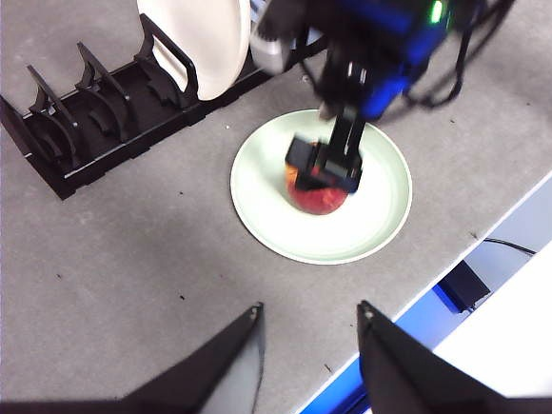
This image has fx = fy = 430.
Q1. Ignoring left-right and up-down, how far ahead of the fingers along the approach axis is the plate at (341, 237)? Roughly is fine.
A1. 33 centimeters

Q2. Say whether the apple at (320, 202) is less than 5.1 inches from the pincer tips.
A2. no

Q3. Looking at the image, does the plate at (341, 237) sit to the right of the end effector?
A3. yes

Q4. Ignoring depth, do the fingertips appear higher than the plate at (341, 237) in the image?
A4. no

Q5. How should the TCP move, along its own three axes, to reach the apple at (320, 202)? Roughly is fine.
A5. right by 1 centimeter; down by 6 centimeters; forward by 31 centimeters

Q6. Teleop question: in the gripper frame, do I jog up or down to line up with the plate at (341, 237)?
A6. down

